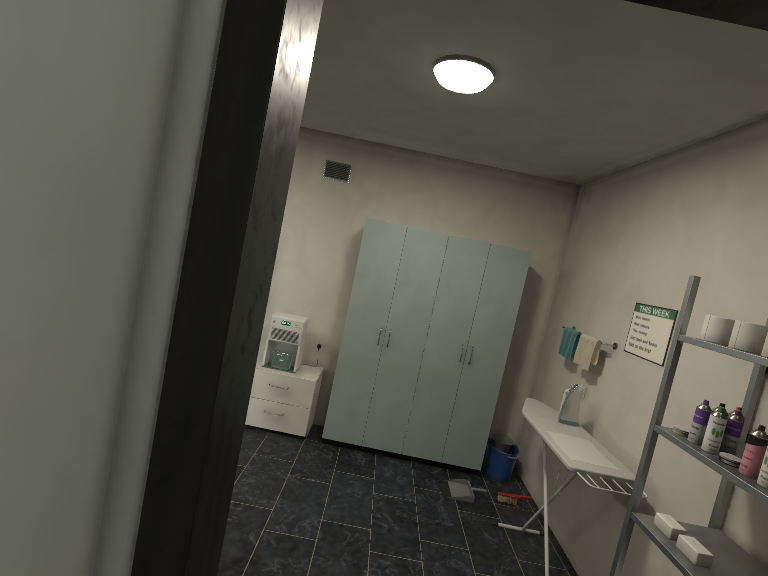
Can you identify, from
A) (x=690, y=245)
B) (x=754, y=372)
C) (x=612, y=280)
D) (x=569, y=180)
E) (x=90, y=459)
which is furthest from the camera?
(x=569, y=180)

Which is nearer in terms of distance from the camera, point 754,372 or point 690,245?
point 754,372

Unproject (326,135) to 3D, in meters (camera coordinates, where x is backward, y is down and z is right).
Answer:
(-3.772, -1.387, -0.523)

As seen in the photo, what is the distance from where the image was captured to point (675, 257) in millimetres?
2334

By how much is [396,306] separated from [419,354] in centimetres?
45.1

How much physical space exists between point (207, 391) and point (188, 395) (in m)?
0.022

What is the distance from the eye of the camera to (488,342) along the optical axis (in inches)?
137.03

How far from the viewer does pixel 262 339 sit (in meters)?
3.930

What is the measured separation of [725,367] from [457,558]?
1827mm

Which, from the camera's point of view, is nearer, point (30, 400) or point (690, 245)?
point (30, 400)

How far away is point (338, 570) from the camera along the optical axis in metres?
2.260

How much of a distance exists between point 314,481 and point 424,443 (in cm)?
100.3

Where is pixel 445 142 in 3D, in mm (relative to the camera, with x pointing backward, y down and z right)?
(-3343, -1172, 496)

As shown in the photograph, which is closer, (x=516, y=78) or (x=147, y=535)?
(x=147, y=535)

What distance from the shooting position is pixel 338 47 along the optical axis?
6.911 feet

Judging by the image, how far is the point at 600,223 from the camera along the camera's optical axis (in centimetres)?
326.9

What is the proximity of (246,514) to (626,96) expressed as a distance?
122.60 inches

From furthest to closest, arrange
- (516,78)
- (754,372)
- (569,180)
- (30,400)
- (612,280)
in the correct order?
1. (569,180)
2. (612,280)
3. (516,78)
4. (754,372)
5. (30,400)

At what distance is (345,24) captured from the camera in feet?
6.147

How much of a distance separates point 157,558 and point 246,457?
2.971 metres

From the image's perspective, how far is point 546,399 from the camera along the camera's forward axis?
3.574 metres

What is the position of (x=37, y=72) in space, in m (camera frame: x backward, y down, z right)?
(-0.294, -0.153, -0.245)

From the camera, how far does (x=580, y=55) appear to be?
1734mm
